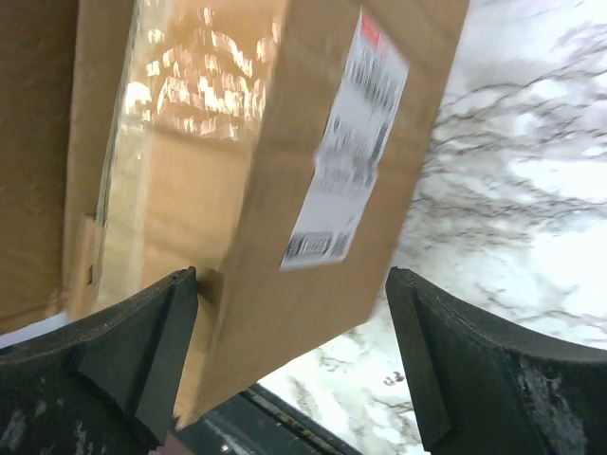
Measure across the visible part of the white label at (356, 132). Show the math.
Real span ≈ 12.0 cm
Endpoints: (316, 264), (386, 36)
Apparent span = √((386 − 316)² + (264 − 36)²) = 239 px
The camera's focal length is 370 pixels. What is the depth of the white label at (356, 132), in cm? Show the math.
Depth = focal length × real span ÷ apparent span = 370 × 12.0 ÷ 239 = 18.6 cm
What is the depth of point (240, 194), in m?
0.14
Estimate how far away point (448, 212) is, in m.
0.30
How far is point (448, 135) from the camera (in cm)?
29.2
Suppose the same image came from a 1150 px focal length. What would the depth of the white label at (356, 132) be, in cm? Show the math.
Depth = focal length × real span ÷ apparent span = 1150 × 12.0 ÷ 239 = 57.7 cm
